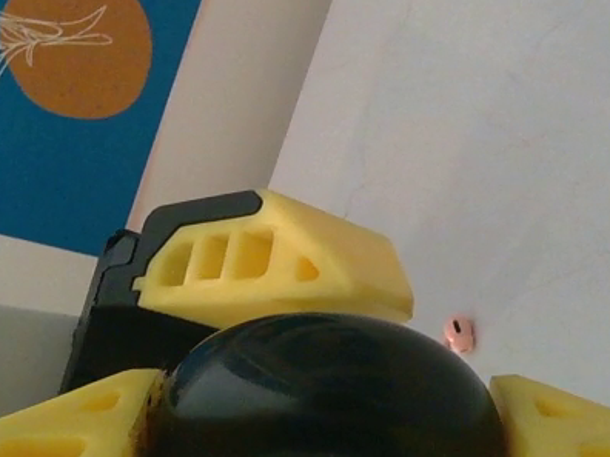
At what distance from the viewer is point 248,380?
76 mm

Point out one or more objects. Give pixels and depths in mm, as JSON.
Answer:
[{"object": "glossy black egg-shaped charging case", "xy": [310, 414], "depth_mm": 73}]

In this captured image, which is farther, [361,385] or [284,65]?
[284,65]

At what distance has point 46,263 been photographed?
68.4cm

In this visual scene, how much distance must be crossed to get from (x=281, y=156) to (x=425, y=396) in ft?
2.066

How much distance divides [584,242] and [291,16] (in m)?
0.541

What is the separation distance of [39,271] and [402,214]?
438 mm

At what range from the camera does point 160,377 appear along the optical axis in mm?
91

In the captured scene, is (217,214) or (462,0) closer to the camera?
(217,214)

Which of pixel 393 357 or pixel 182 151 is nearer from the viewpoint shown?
pixel 393 357

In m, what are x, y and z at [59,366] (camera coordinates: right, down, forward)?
(-0.065, 0.036, 0.163)

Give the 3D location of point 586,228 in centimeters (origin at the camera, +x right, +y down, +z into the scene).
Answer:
(14.4, 0.0, 30.6)

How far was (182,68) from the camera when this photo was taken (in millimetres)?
702

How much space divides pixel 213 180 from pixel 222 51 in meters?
0.156

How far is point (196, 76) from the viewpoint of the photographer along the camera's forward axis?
0.710m

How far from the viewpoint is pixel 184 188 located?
73.1cm

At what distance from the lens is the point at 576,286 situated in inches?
11.91

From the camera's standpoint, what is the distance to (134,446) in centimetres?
7.4
